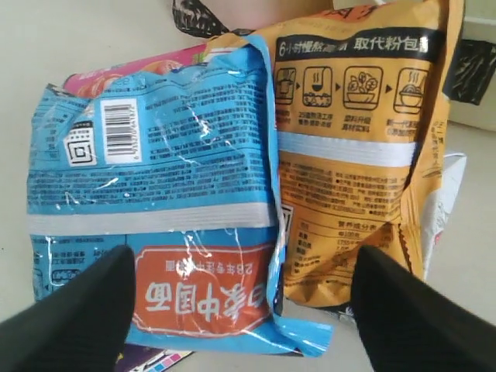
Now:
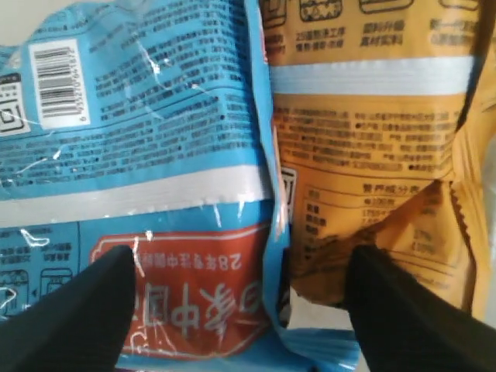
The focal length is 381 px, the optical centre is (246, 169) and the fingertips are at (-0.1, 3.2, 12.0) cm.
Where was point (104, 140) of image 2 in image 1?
[151, 174]
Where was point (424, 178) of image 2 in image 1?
[379, 220]
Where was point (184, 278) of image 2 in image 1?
[209, 279]
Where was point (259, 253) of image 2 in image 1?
[265, 263]
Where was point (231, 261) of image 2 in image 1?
[245, 268]
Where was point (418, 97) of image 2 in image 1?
[377, 167]
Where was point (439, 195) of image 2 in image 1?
[390, 233]
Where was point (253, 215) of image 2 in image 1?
[263, 237]
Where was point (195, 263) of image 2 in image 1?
[218, 269]
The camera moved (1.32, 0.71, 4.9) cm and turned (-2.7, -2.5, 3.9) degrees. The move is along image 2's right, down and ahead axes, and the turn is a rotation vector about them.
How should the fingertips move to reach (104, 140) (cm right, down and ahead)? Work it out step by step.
Same point in image 1: (151, 174)
Lens distortion: small
Corrected for the turn = (151, 174) rotated by (2.7, 2.5, -3.9) degrees = (168, 162)
Disparity in x = 168 − 104 = 64 px
Pixels from centre = 168 − 246 = -78 px
Depth = (focal length × move right − pixels from centre × move ahead) / disparity = (381 × 1.32 − (-78) × 4.9) / 64 = (502.92 − (-382.2)) / 64 = 885.12 / 64 = 13.8 cm
Right of the camera = (x − centre x) × depth / focal length = (104 − 246) × 13.8 / 381 = -5.1 cm
Down from the camera = (y − centre y) × depth / focal length = (140 − 169) × 13.8 / 381 = -1.1 cm
Offset = (right, down, depth) − fingertips = (-5.1, -1.1, 13.8) − (-0.1, 3.2, 12.0) = (-5.0, -4.3, 1.8) cm
Between the fingers? no
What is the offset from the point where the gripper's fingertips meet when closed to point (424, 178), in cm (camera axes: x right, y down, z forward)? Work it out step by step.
Same point in image 1: (379, 220)
Lens distortion: small
Corrected for the turn = (379, 220) rotated by (2.7, 2.5, -3.9) degrees = (400, 193)
Disparity in x = 400 − 424 = -24 px
Pixels from centre = 400 − 246 = 154 px
Depth = (focal length × move right − pixels from centre × move ahead) / disparity = (381 × 1.32 − 154 × 4.9) / (-24) = (502.92 − 754.6) / (-24) = -251.68 / (-24) = 10.5 cm
Right of the camera = (x − centre x) × depth / focal length = (424 − 246) × 10.5 / 381 = 4.9 cm
Down from the camera = (y − centre y) × depth / focal length = (178 − 169) × 10.5 / 381 = 0.2 cm
Offset = (right, down, depth) − fingertips = (4.9, 0.2, 10.5) − (-0.1, 3.2, 12.0) = (5.0, -3.0, -1.5) cm
Between the fingers? no
